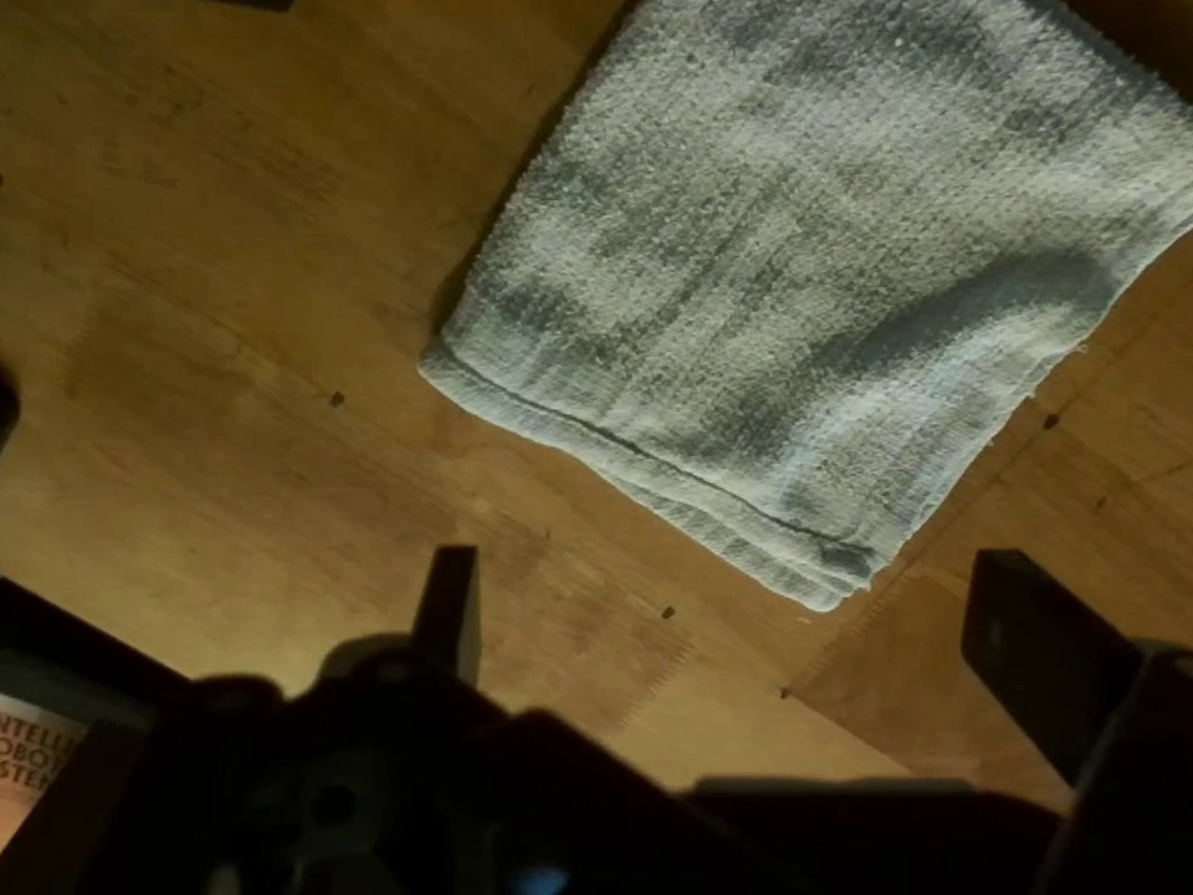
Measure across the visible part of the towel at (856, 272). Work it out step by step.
True span ~ 18.9 cm
Edges: (585, 83), (1030, 393)
Span in pixels = sqrt((1030 - 585)**2 + (393 - 83)**2) = 542 px
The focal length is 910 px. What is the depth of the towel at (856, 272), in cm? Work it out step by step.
Depth = focal length * true span / span in pixels = 910 * 18.9 / 542 = 31.7 cm
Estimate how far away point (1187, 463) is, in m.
0.348
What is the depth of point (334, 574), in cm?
38.4
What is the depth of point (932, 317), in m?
0.314
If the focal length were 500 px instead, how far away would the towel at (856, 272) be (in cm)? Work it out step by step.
Depth = focal length * true span / span in pixels = 500 * 18.9 / 542 = 17.4 cm
